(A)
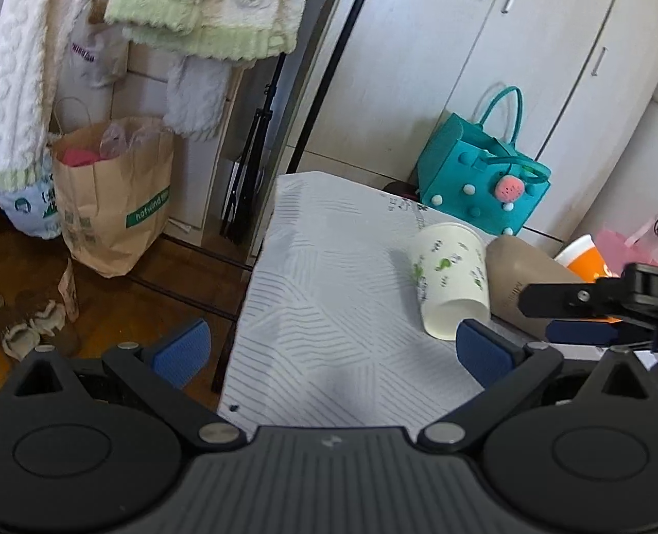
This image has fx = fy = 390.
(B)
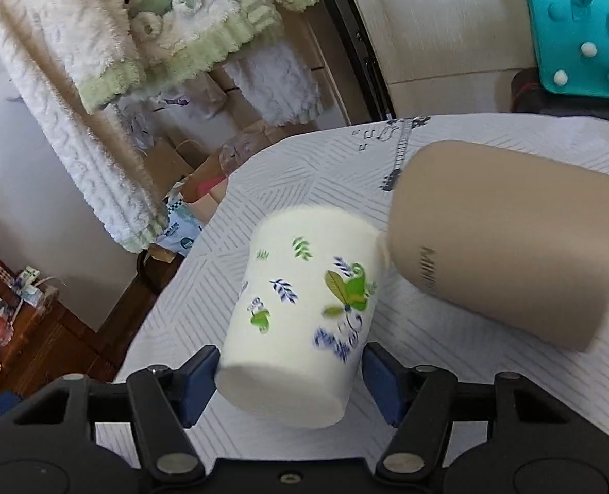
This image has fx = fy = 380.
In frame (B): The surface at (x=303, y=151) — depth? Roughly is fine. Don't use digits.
Three hundred thirty-four millimetres
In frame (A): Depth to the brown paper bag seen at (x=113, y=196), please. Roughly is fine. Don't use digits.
Seven hundred twenty-six millimetres
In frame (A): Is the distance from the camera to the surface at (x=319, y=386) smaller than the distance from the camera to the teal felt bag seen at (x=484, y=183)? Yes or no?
Yes
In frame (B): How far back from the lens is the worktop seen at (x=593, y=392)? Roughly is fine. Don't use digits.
One hundred twenty-four millimetres
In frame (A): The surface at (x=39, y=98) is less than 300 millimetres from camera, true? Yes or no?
No
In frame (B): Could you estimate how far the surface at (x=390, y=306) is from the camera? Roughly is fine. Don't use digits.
Two hundred millimetres
